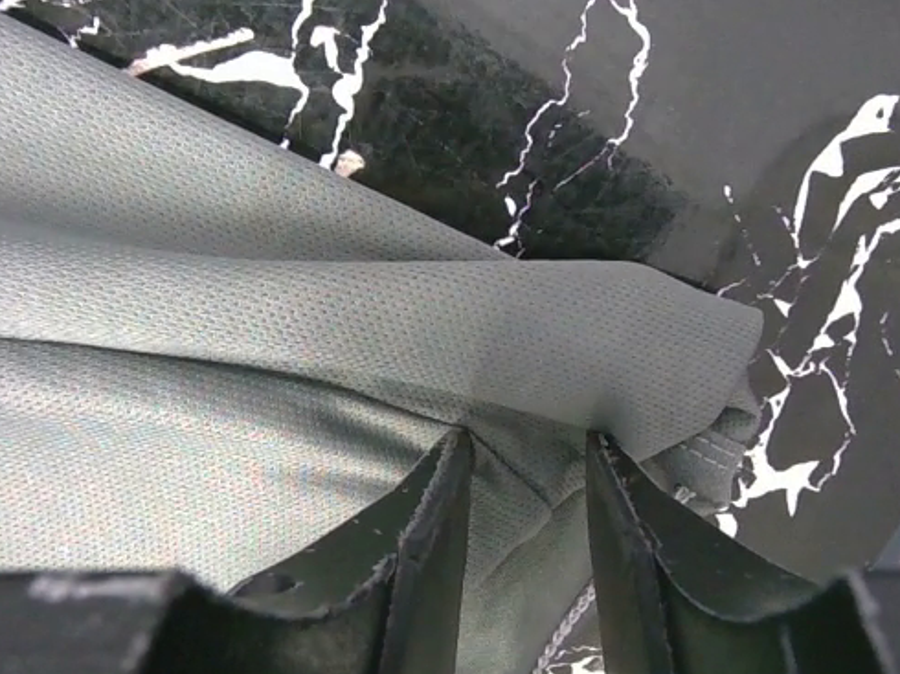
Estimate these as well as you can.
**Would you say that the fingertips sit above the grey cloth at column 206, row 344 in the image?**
No.

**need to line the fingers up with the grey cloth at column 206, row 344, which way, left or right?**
Left.

